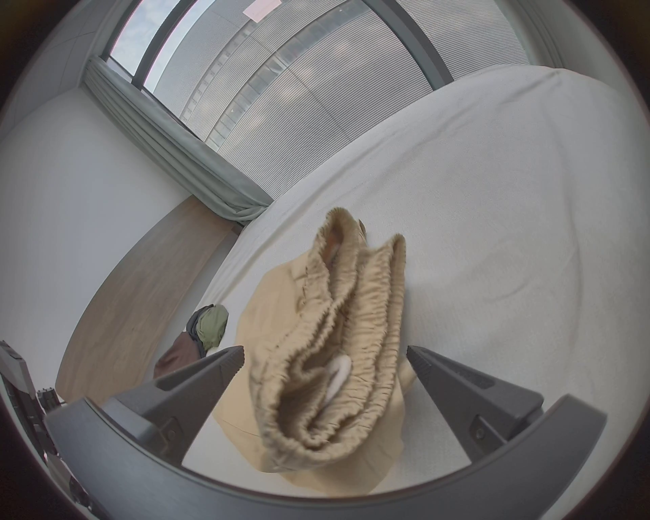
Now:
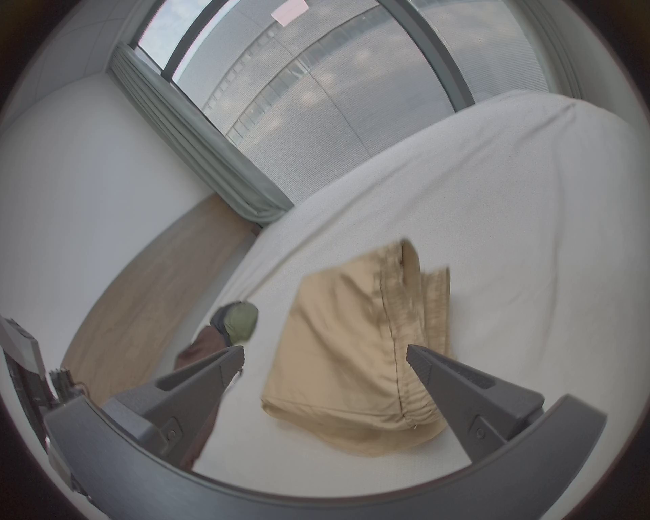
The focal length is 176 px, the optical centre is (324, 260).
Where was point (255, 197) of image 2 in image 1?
[233, 196]
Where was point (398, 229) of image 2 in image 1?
[367, 207]
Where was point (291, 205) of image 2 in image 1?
[271, 200]
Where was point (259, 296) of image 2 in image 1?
[231, 298]
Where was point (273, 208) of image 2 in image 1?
[252, 205]
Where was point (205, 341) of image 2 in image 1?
[179, 349]
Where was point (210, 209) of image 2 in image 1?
[187, 212]
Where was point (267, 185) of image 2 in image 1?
[245, 182]
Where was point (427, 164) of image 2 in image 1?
[401, 139]
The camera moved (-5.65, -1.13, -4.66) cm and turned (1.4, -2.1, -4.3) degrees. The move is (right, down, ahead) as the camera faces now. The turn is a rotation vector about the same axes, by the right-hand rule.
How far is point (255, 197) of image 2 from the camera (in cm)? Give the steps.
Same point in image 1: (233, 196)
Lens distortion: too large to triangulate
Depth: about 113.6 cm
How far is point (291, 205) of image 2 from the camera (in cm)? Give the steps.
Same point in image 1: (271, 200)
Lens distortion: small
Corrected for the turn = (271, 200) rotated by (-1.4, 2.1, 4.3) degrees = (283, 202)
Parallax in x = 283 - 291 = -8 px, too small to triangulate
Depth: about 125.4 cm
